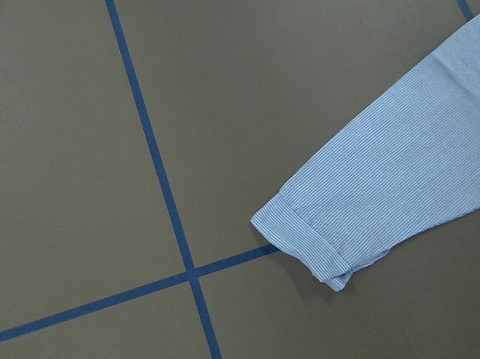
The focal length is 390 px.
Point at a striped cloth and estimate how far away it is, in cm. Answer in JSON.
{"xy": [396, 175], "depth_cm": 43.3}
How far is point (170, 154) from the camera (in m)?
0.449
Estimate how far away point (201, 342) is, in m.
0.412
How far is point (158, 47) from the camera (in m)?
0.473
